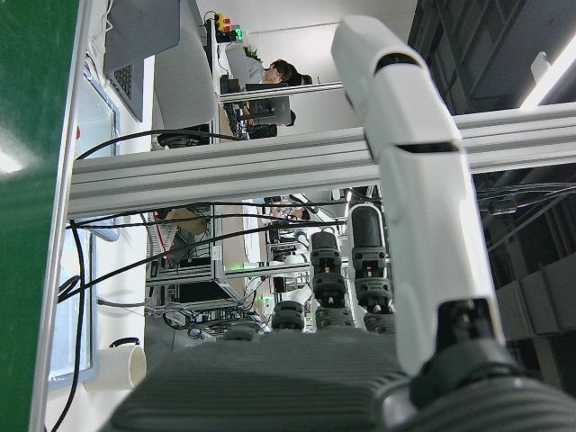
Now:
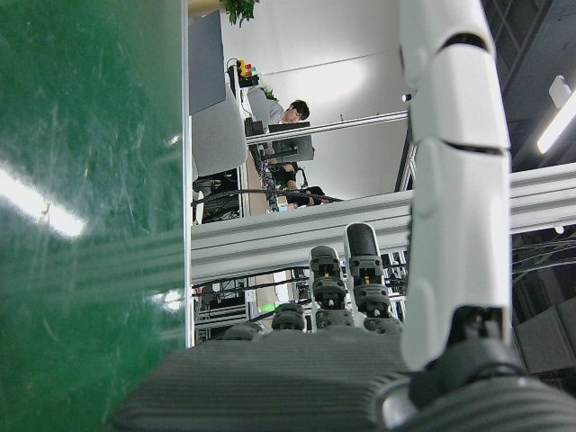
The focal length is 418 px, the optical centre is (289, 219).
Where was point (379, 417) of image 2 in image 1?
on the gripper
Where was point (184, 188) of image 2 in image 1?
[65, 103]
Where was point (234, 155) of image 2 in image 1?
[202, 110]
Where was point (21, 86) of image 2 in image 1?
out of view
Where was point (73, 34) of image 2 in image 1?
out of view
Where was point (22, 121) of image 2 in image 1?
out of view
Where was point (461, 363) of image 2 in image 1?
on the gripper
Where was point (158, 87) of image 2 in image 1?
out of view
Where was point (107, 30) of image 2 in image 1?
out of view
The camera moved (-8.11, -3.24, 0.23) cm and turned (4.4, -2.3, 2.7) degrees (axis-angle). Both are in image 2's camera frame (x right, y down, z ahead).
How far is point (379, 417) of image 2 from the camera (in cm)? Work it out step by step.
In image 1: it moves with the camera, so can't triangulate
Estimated depth ~ 6.6 cm
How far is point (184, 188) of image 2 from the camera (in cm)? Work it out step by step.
In image 1: (65, 103)
Lens distortion: small
Without the rotation = (65, 103) rotated by (-4.4, 2.3, -2.7) degrees = (85, 149)
Disparity in x = 85 - 184 = -99 px
Pixels from centre = 85 - 289 = -204 px
Depth = (focal length * move right - pixels from centre * move ahead) / disparity = (418 * (-8.11) - (-204) * 0.23) / (-99) = (-3389.98 - (-46.92)) / (-99) = -3343.06 / (-99) = 33.8 cm
